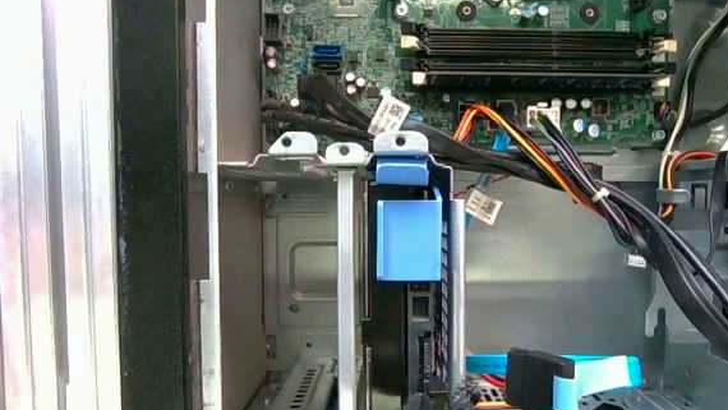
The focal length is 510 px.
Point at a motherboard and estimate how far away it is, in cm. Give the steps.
Location: (526, 13)
Endpoints: (265, 27), (668, 27)
Span in the image = 668 - 265 = 403 px
Real span ≈ 24.2 cm
Depth = focal length * real span / span in the image = 510 * 24.2 / 403 = 30.6 cm
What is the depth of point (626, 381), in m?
0.132
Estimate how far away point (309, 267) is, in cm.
31.6
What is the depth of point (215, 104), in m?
0.150
